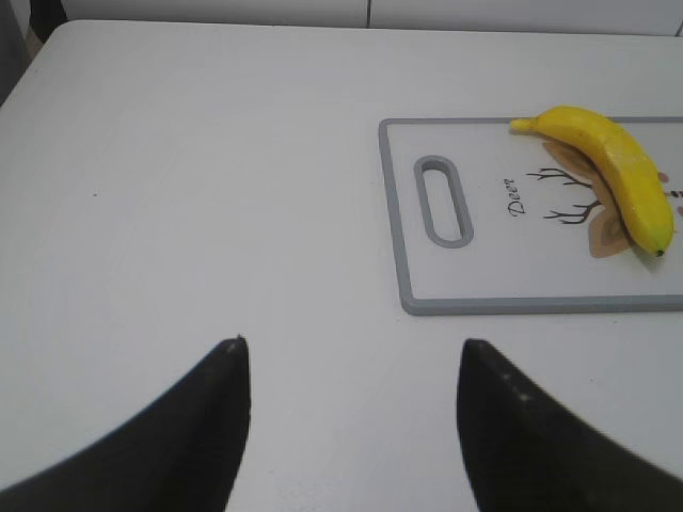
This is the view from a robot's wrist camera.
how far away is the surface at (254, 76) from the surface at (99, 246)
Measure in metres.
0.267 metres

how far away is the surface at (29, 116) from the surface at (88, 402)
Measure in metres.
0.333 metres

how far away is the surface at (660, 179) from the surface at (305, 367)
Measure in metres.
0.372 metres

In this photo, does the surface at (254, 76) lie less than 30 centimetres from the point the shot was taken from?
no

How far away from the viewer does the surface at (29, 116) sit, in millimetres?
534 millimetres

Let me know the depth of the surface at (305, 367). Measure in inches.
14.4 inches

